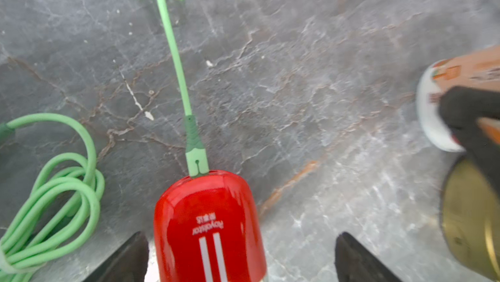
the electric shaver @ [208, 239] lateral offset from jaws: 1.7 cm left
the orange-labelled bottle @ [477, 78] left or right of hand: Right
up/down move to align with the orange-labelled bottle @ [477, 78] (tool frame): 4.5 cm up
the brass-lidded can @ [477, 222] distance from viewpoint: 15.8 cm
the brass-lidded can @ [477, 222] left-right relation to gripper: Right
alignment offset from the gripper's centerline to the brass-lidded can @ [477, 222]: 17.2 cm right, 4.8 cm down
